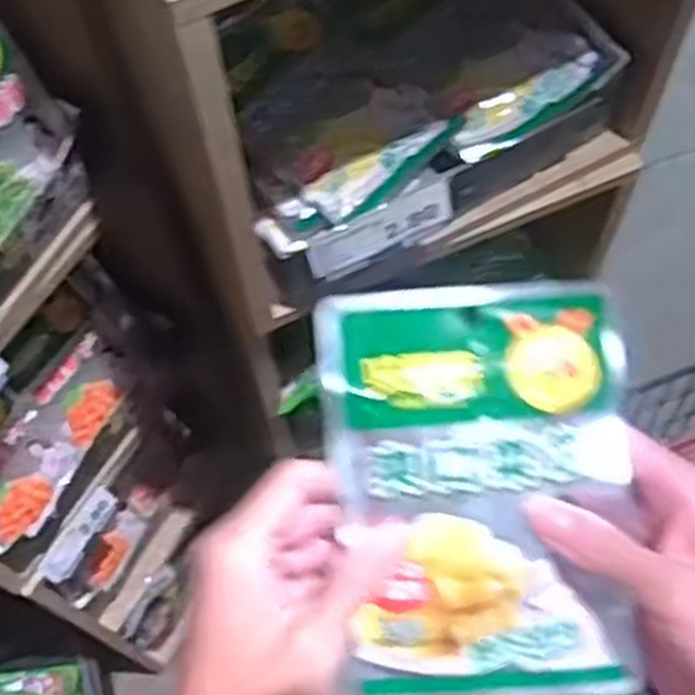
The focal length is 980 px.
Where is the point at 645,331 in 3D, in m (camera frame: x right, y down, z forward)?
(0.511, -0.027, 1.706)

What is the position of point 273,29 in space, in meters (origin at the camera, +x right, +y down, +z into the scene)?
(-0.048, -0.205, 0.627)

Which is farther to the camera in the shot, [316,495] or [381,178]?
[381,178]

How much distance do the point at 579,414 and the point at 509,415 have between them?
0.028 metres

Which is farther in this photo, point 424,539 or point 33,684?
point 33,684

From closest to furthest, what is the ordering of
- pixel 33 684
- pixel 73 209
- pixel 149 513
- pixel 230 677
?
pixel 230 677, pixel 73 209, pixel 149 513, pixel 33 684

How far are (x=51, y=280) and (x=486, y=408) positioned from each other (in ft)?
1.287

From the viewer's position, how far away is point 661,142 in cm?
161.2

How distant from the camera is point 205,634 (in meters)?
0.344

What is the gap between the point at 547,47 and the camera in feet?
2.063

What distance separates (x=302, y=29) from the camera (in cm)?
62.5

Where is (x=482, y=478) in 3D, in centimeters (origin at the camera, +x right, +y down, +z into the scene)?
(5.1, 4.9, 37.6)

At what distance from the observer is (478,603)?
383mm

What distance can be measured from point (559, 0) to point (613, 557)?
15.72 inches

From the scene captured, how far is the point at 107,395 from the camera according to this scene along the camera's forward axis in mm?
884

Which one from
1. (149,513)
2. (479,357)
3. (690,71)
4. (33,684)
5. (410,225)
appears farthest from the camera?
(690,71)

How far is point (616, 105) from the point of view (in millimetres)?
648

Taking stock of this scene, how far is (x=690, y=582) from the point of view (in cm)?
35.3

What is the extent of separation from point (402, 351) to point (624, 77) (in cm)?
34.3

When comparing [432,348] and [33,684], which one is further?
[33,684]

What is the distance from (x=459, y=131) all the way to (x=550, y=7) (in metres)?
0.103

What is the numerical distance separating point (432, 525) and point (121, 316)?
56.5 centimetres

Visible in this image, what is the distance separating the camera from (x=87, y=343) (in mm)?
861
